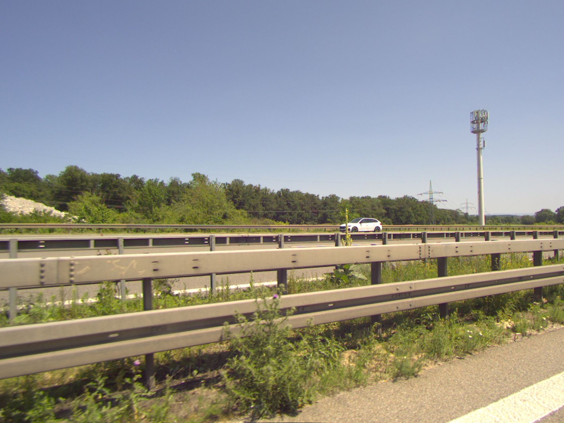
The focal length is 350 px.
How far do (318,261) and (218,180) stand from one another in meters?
53.3

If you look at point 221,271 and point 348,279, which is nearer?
point 221,271

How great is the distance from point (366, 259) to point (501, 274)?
2446 mm

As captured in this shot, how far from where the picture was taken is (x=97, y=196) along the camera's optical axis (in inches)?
2857

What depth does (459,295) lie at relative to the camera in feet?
14.8

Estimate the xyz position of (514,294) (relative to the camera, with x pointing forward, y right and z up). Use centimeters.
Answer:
(618, 420, -145)

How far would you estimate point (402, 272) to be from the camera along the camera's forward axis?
21.0 ft

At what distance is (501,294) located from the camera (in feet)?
16.9

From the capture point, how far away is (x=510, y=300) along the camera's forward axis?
215 inches

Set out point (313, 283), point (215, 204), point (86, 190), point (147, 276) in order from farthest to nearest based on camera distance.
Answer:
point (86, 190)
point (215, 204)
point (313, 283)
point (147, 276)

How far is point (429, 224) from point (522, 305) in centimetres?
3774

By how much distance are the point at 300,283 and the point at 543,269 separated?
13.1 ft

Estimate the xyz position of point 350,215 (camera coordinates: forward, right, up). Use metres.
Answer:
(59.67, 11.81, -0.68)

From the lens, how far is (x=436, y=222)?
41.4m

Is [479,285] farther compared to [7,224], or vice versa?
[7,224]

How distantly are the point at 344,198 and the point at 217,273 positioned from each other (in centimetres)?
5832

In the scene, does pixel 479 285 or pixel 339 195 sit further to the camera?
pixel 339 195

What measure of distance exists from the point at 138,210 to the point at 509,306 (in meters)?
64.7

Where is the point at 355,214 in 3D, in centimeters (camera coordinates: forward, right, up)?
(6034, 1283, -54)

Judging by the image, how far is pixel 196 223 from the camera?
96.9ft

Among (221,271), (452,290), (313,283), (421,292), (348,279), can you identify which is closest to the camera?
(221,271)

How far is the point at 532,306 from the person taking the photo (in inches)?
209

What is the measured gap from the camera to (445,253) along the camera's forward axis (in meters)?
4.71
